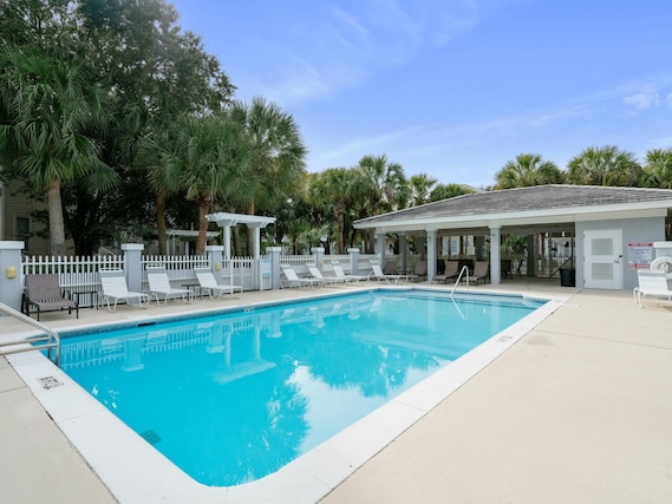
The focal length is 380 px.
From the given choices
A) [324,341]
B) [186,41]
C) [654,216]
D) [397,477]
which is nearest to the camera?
[397,477]

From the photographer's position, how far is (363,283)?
17.5m

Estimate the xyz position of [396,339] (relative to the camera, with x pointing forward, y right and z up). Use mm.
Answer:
(7866, 1255, -1824)

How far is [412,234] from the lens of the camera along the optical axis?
944 inches

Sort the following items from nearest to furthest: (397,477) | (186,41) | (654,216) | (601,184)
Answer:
(397,477)
(654,216)
(186,41)
(601,184)

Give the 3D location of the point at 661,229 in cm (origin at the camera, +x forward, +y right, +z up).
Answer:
(1280, 1103, 76)

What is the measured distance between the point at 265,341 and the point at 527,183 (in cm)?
2000

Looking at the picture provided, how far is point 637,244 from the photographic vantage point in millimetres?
13162

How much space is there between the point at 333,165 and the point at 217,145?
33.2ft

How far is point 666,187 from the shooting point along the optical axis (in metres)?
19.9

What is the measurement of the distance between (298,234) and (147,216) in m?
12.3

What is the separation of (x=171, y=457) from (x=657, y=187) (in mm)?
25331

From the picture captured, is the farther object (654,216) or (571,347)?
(654,216)

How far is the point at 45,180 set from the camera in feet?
34.1

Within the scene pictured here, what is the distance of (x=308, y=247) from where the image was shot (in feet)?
107

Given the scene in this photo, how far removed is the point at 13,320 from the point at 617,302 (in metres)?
15.1

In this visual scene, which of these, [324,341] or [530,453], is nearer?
[530,453]

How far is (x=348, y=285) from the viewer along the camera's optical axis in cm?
1694

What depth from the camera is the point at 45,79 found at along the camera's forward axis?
32.6ft

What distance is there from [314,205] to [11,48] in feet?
51.9

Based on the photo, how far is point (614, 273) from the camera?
13.7 meters

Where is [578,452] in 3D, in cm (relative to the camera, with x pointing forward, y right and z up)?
(273, 175, -145)

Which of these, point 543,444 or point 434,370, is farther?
point 434,370
